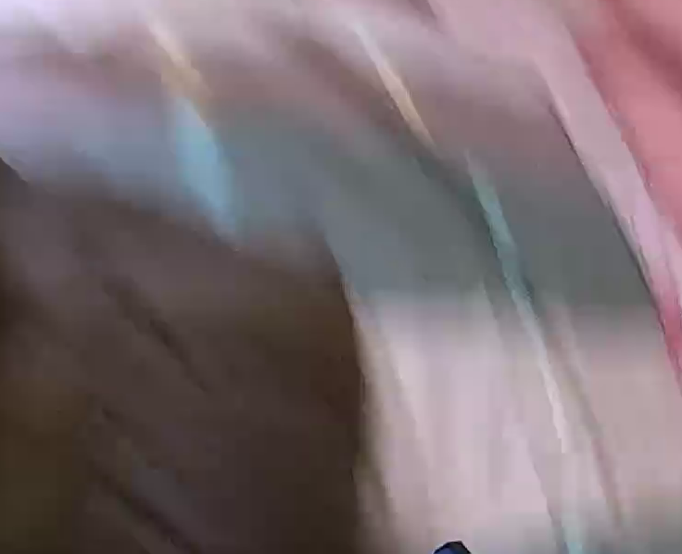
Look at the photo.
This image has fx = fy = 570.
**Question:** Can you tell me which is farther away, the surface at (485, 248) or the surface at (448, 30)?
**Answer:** The surface at (448, 30)

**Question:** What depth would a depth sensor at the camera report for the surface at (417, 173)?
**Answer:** Roughly 437 millimeters

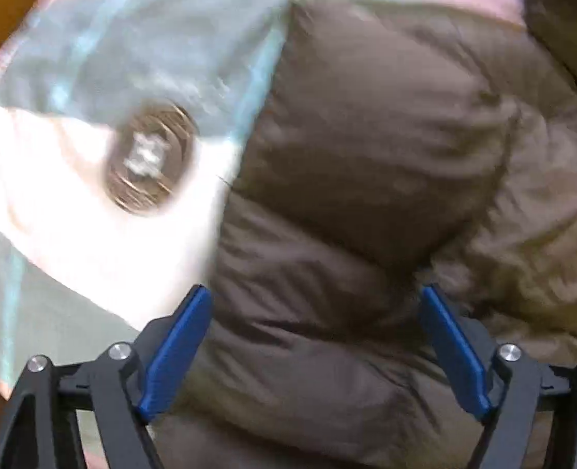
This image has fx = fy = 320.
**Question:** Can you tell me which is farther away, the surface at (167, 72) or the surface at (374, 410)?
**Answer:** The surface at (167, 72)

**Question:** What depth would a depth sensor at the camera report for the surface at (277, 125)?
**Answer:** Roughly 152 millimeters

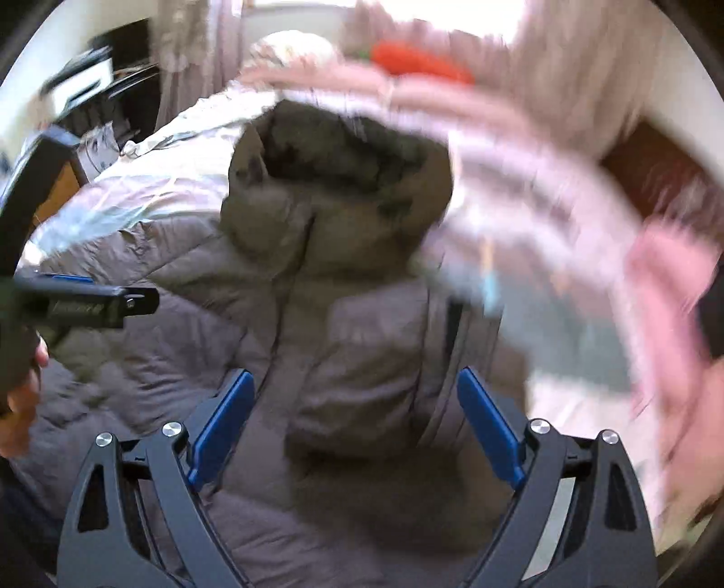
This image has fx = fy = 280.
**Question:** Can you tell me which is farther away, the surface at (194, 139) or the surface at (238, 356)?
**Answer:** The surface at (194, 139)

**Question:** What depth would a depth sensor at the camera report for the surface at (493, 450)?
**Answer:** Roughly 83 millimeters

